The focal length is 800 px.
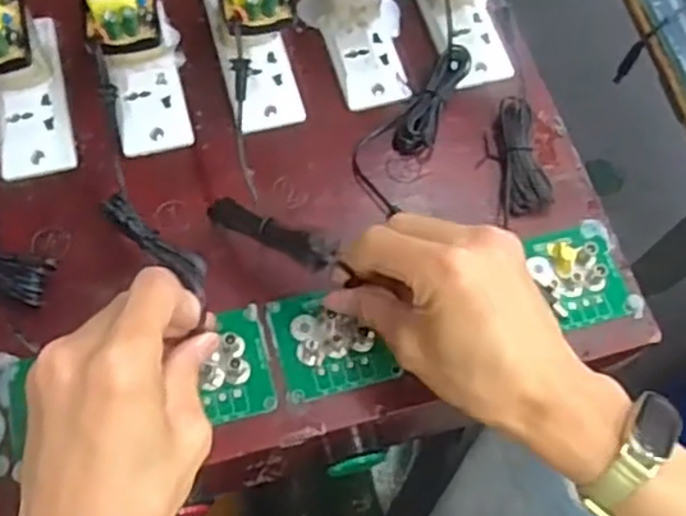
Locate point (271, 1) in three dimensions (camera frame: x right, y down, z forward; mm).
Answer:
(-40, -146, 450)

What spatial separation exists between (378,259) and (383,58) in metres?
0.199

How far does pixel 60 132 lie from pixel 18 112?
2.9 cm

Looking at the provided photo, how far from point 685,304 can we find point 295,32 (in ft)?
2.797

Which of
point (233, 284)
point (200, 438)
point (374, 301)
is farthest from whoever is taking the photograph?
point (233, 284)

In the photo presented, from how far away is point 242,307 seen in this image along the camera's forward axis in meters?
0.466

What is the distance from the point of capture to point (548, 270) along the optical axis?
489 millimetres

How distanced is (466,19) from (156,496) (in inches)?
15.05

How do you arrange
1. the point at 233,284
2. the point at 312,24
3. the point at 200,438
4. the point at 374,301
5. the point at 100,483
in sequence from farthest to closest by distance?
the point at 312,24 > the point at 233,284 > the point at 374,301 > the point at 200,438 > the point at 100,483

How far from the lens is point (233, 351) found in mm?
453

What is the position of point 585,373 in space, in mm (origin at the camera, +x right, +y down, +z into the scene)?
(121, 57, 398)

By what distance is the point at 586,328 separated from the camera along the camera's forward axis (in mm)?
478

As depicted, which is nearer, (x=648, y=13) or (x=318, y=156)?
(x=318, y=156)

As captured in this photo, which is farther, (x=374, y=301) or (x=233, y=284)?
(x=233, y=284)

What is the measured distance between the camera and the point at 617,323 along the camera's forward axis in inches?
18.88

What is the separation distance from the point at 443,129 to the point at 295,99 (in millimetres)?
102

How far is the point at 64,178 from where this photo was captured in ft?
1.638

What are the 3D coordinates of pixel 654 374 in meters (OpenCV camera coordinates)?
(0.465, 0.173, 1.194)

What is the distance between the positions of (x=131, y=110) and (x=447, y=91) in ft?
0.673

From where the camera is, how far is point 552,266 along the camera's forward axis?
489mm

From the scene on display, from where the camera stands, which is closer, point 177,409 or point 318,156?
point 177,409

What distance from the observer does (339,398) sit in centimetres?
45.2

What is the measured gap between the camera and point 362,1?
526 mm
